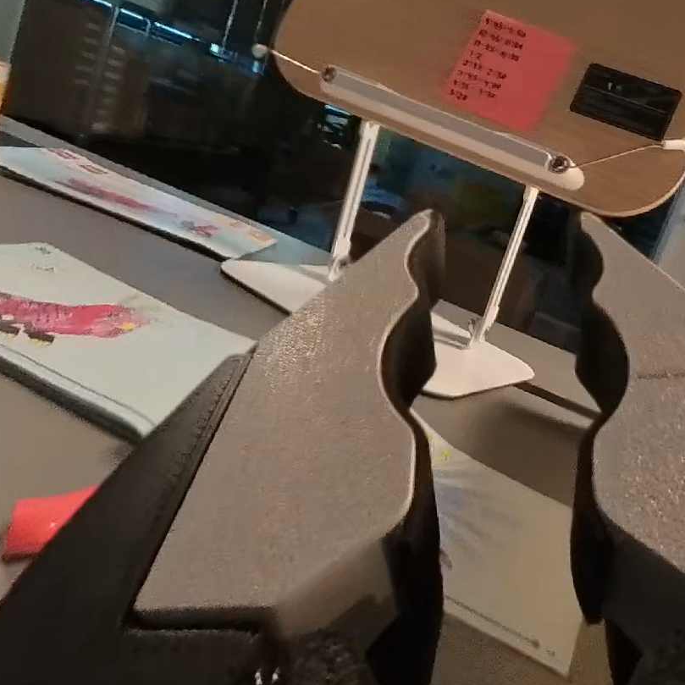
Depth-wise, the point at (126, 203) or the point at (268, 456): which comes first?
the point at (268, 456)
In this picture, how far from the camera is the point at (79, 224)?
55.3 cm
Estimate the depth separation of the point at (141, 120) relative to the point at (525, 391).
376.3 cm
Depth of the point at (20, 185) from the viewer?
59.7 cm
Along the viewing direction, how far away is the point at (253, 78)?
467.4 cm
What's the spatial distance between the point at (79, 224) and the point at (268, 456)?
50.8 cm
